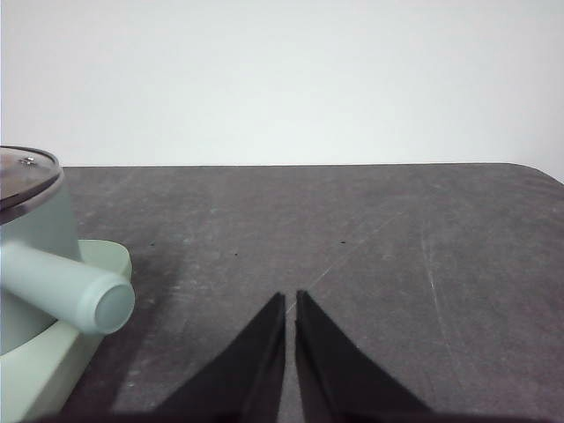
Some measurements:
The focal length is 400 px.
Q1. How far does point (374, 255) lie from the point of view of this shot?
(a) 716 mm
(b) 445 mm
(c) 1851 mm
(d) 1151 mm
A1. (b) 445 mm

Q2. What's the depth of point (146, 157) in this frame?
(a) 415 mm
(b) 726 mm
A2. (b) 726 mm

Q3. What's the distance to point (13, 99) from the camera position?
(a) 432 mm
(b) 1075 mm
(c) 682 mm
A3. (c) 682 mm

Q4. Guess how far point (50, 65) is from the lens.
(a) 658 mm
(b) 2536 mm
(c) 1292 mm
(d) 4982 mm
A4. (a) 658 mm

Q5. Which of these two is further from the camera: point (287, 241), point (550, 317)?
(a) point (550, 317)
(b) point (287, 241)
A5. (b) point (287, 241)

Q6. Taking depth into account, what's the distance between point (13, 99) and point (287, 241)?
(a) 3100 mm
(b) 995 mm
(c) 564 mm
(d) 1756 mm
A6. (c) 564 mm

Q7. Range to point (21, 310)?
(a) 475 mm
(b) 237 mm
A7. (b) 237 mm

